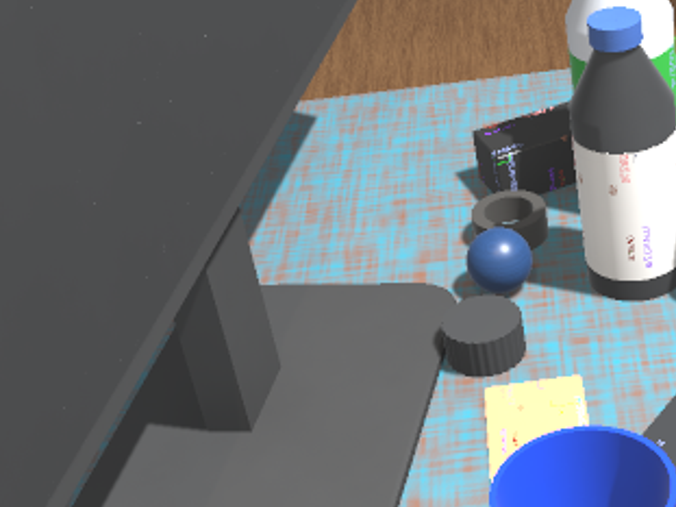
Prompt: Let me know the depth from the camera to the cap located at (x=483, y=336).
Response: about 79.5 cm

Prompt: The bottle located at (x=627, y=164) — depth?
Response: about 78.3 cm

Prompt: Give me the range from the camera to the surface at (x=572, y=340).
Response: about 81.5 cm

